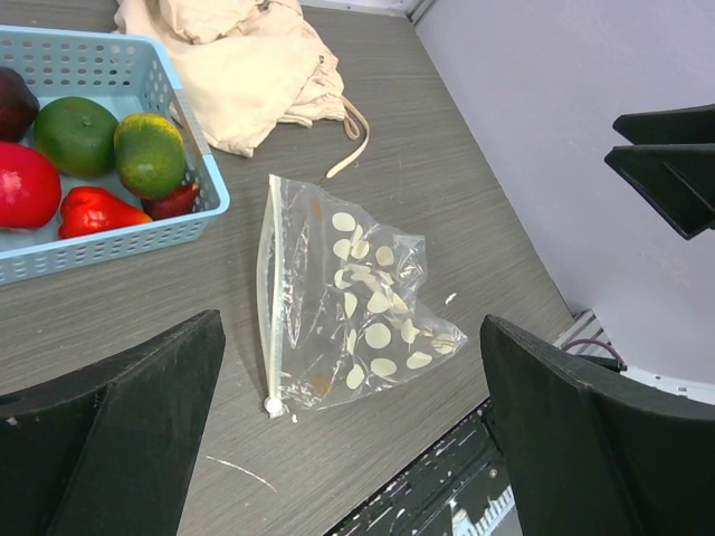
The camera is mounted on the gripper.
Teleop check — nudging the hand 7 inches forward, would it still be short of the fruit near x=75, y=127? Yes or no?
Yes.
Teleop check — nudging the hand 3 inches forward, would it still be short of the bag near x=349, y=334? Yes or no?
Yes.
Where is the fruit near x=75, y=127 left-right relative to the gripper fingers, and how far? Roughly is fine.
Left: 10 inches.
